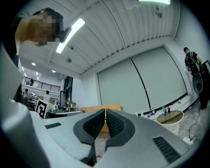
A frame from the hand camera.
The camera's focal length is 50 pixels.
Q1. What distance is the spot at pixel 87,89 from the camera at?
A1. 240.9 cm, roughly.

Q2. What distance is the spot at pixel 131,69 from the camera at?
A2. 171.7 cm.

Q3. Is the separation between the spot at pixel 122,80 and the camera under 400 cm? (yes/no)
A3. Yes

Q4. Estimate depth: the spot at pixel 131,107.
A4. Its depth is about 144.1 cm.

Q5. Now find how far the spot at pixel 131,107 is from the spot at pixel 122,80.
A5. I'd say 98.4 cm.

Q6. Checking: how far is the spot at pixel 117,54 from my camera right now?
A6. That's 183.2 cm.

